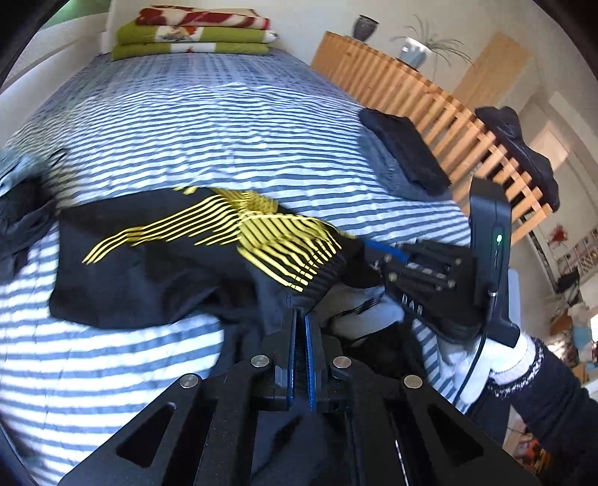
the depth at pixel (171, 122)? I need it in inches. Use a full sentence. Seen from the camera, pixel (171, 122) lies at a depth of 15.4 in.
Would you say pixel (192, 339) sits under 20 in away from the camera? Yep.
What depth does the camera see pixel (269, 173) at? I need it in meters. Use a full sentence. Relative to the camera, pixel (269, 173) sits at a depth of 0.374 m.
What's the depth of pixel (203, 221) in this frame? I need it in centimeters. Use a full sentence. From the lens, pixel (203, 221) is about 27.2 cm away.
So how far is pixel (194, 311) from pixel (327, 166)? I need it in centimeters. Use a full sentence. Pixel (194, 311) and pixel (327, 166) are 36.0 cm apart.
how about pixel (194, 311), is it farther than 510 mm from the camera Nope.
